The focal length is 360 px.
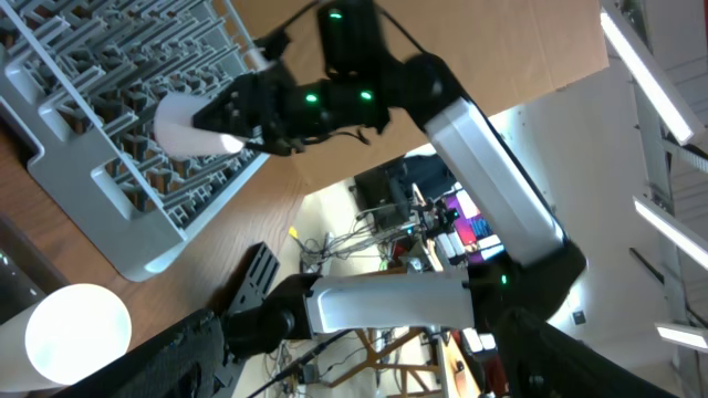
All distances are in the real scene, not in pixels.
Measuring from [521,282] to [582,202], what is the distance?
3.848 meters

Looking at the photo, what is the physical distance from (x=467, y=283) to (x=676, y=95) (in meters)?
2.840

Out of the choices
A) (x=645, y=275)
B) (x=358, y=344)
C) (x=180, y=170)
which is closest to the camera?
(x=180, y=170)

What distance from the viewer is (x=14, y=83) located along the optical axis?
1.062ft

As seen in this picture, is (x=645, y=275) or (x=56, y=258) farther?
(x=645, y=275)

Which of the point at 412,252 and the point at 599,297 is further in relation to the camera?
the point at 599,297

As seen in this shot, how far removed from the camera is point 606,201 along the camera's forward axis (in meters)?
3.546

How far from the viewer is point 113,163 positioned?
368mm

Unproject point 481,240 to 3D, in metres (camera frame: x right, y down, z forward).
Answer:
(0.984, 0.319, 2.825)

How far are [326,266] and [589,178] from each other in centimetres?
268.2

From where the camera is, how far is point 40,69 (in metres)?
0.330

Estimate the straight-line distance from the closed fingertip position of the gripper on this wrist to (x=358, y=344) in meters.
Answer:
2.922

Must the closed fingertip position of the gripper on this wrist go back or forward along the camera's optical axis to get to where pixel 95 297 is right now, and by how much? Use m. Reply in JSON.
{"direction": "forward", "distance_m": 0.200}

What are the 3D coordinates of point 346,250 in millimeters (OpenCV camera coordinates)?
(-89, 457, 3258)

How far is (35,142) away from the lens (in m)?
0.343

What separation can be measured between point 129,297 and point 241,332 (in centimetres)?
14.3

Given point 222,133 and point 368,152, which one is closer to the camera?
point 222,133

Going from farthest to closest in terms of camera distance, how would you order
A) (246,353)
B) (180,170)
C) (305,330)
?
(180,170)
(246,353)
(305,330)

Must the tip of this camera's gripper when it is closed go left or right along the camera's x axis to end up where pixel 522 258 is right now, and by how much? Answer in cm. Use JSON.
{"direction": "right", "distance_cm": 17.3}

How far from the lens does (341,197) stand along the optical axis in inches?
148.38

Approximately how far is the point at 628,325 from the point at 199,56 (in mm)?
5067

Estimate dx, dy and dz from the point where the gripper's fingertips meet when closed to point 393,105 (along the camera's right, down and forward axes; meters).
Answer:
(0.037, -0.127, 0.259)

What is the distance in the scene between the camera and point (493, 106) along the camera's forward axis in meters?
0.834

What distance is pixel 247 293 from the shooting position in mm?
570

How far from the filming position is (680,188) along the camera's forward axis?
3.112m

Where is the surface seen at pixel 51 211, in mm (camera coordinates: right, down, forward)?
(-315, 12, 367)

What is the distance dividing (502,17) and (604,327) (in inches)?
180.68
